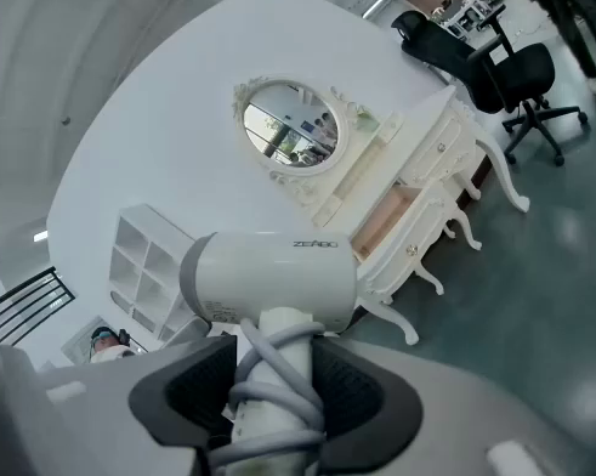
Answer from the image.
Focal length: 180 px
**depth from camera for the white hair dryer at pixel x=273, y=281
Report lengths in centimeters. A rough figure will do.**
It's roughly 10 cm from the lens.

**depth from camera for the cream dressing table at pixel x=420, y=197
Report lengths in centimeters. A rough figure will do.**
I'd estimate 47 cm.

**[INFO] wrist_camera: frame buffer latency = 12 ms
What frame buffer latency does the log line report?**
The log line reports a frame buffer latency of 12 ms.

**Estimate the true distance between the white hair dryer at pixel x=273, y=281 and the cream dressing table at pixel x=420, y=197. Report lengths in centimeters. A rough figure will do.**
Roughly 53 cm.

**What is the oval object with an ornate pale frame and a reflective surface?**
It is a mirror.

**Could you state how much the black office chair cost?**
The price of the chair cannot be determined from the photo.

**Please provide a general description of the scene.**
A gripper holds a white hair dryer with its grey cord wrapped around the handle, in a room with white walls and a dark greenish floor. Behind it stand an ornate cream dressing table with an open drawer and an oval mirror, along with a white shelving unit. A black office chair is near the upper right, and a person is partly visible at the lower left.

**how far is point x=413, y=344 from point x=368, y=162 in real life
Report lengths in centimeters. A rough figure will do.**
About 101 cm apart.

